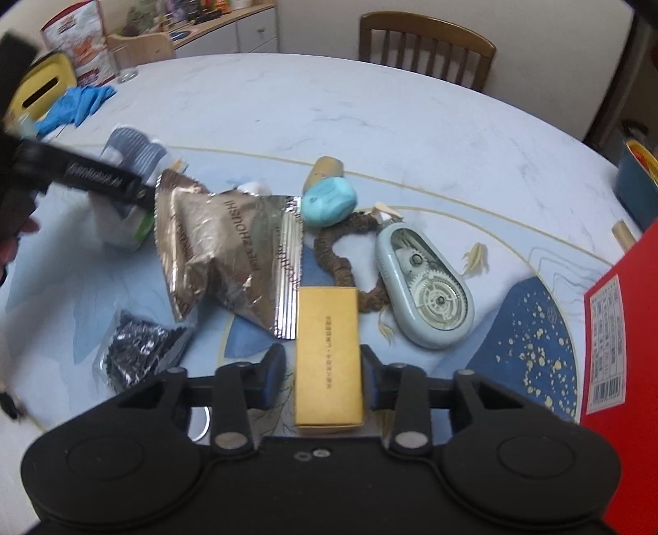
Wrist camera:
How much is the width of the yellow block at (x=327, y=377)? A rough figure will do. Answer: 1 inch.
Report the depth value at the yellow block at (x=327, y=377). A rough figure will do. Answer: 5 inches.
